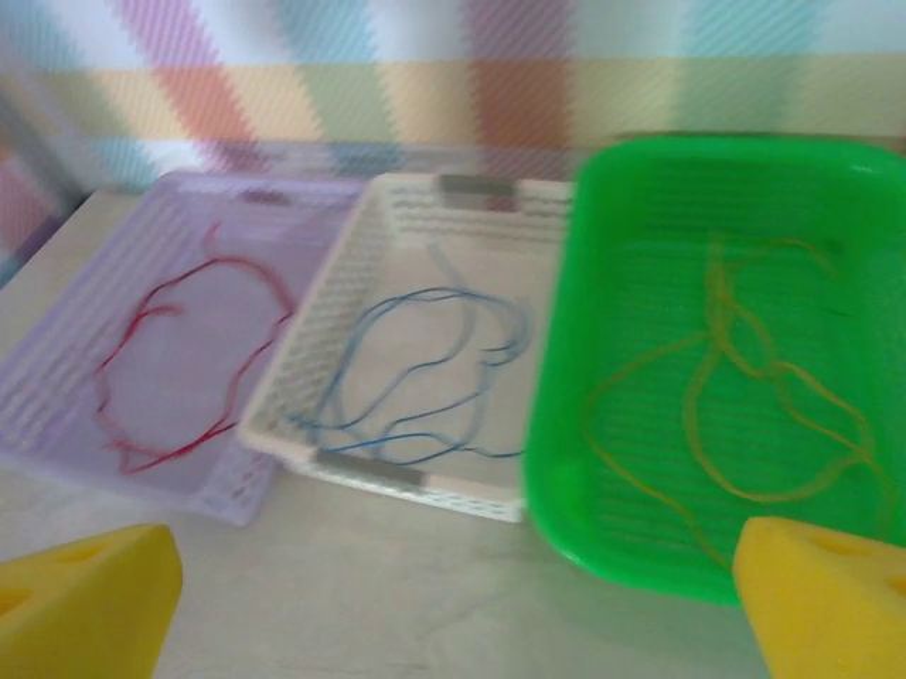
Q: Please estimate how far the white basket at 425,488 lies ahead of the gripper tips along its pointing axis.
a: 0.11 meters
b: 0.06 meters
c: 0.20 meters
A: c
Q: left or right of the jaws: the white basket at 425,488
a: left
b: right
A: a
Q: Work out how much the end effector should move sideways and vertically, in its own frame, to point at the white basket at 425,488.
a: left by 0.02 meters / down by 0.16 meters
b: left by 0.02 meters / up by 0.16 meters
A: a
